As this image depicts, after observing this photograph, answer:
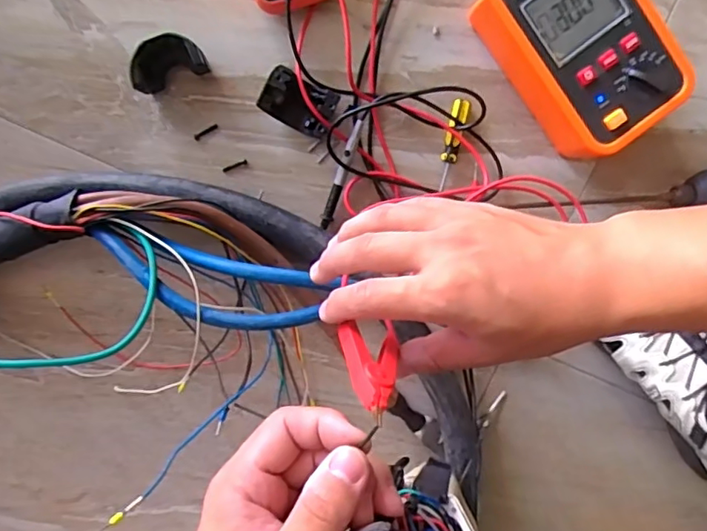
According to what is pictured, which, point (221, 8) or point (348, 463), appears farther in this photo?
point (221, 8)

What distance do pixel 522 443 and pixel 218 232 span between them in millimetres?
347

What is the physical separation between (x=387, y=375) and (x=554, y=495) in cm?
37.1

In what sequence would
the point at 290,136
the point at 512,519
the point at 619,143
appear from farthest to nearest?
the point at 512,519
the point at 290,136
the point at 619,143

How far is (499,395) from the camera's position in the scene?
51.8 cm

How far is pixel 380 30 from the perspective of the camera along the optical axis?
459 millimetres

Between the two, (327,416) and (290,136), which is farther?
(290,136)

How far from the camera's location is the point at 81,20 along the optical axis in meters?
0.463

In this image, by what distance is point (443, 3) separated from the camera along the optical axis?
1.549 ft

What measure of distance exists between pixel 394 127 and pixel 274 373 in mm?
245

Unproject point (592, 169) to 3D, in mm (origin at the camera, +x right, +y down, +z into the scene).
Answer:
(213, -86, 493)

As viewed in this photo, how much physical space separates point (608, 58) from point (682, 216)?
22.2 centimetres

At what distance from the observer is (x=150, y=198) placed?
0.418m

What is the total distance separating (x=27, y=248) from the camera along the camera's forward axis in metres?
0.423

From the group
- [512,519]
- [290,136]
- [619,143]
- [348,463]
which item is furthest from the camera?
[512,519]

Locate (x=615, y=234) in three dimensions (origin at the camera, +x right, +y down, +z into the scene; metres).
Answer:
(0.124, -0.015, 0.262)

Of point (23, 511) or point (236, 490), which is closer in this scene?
point (236, 490)

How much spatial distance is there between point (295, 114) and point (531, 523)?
452mm

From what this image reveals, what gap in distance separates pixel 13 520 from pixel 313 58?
0.511 meters

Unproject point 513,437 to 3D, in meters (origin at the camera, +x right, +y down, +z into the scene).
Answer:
(0.153, 0.164, 0.528)

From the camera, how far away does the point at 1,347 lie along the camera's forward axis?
500 millimetres

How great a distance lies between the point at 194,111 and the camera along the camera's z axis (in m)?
0.475

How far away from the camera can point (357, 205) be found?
490 millimetres
